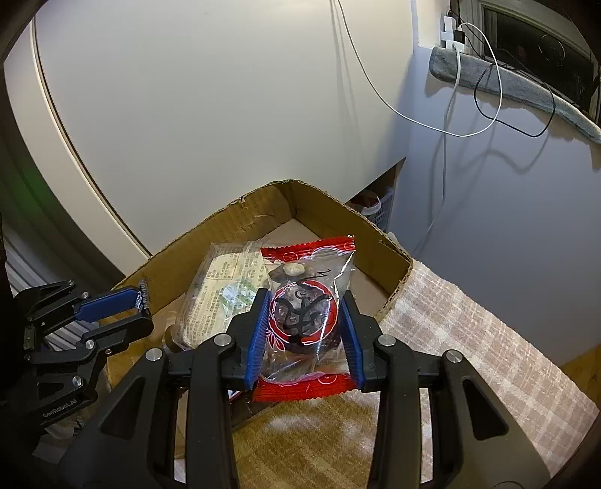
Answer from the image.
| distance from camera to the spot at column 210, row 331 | 0.150 meters |
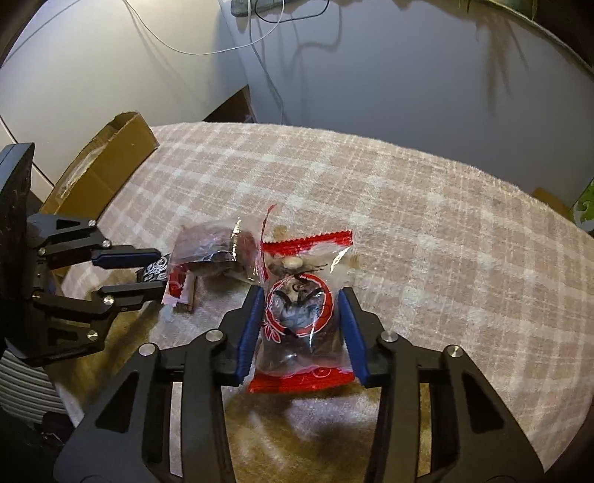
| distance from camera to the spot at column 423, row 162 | 0.164 meters |
